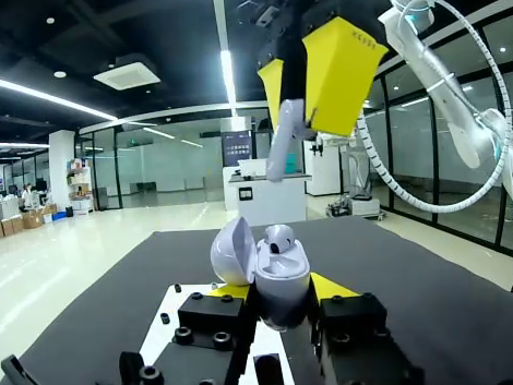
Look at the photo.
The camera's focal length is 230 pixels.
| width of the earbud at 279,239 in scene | 1.5 centimeters |
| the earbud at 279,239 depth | 11.2 centimeters |
